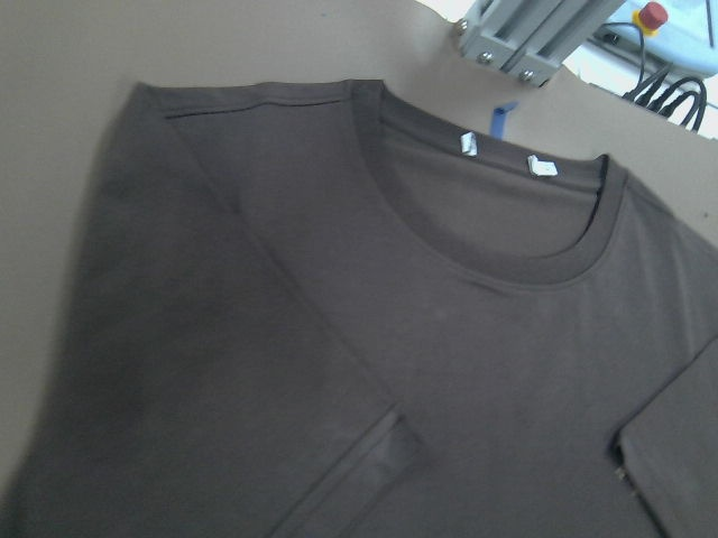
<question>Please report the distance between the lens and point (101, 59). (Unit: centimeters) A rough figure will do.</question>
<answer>26 centimeters.</answer>
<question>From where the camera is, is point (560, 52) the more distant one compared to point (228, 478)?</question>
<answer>Yes.</answer>
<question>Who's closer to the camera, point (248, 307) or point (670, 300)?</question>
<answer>Point (248, 307).</answer>
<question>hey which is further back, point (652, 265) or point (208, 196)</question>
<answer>Point (652, 265).</answer>
